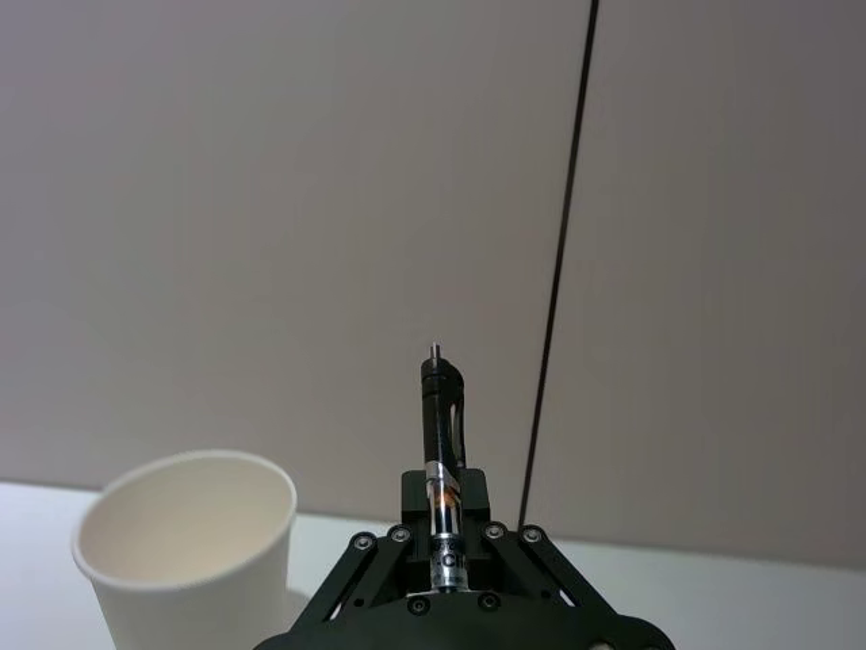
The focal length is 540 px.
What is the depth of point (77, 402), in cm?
38.1
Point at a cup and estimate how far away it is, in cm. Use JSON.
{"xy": [183, 555], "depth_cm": 26.0}
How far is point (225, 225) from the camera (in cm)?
32.2
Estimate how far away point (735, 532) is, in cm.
35.8
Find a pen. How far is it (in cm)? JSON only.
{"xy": [436, 421], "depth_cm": 17.1}
